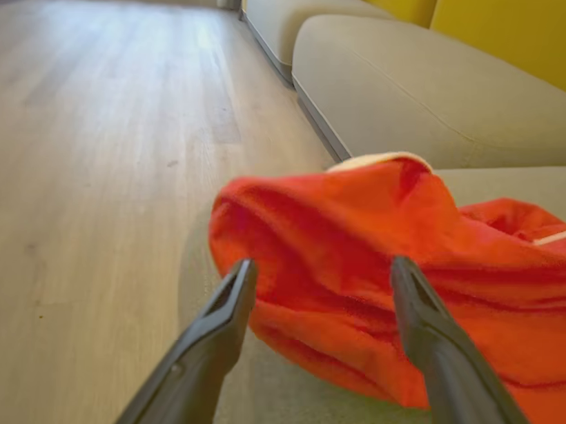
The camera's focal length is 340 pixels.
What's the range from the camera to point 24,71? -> approx. 61.5 in
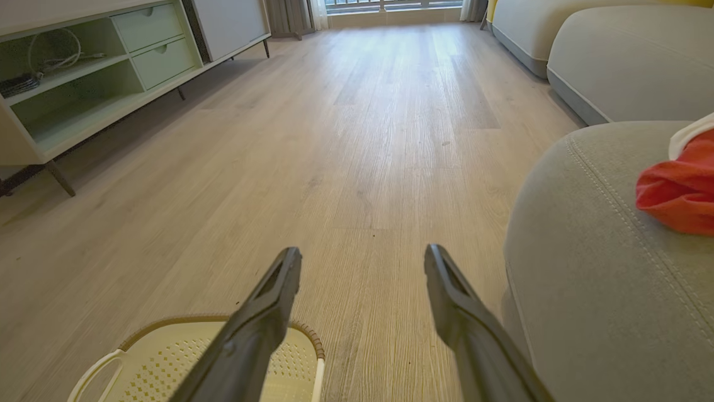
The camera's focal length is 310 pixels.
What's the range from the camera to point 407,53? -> approx. 91.1 in
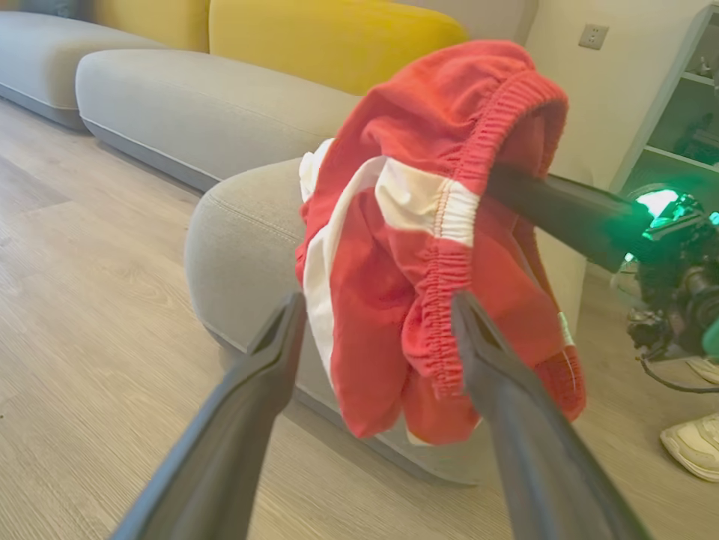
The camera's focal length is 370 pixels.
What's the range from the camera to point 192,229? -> approx. 23.5 in
